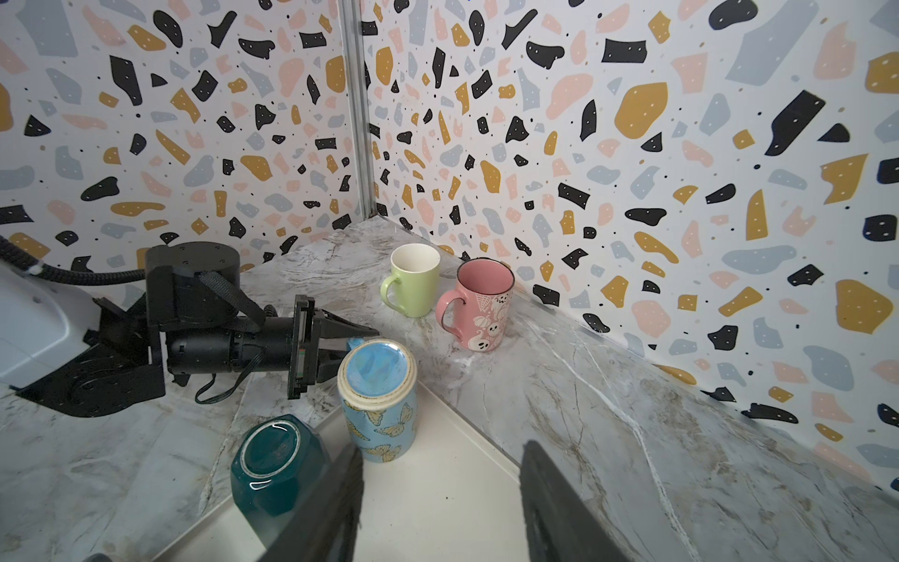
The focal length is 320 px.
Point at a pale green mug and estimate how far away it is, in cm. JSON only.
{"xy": [413, 277], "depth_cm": 49.8}
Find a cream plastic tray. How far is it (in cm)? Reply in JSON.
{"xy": [441, 500], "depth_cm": 34.7}
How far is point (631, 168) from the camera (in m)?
0.452
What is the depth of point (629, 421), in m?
0.432
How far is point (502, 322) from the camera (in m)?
0.486
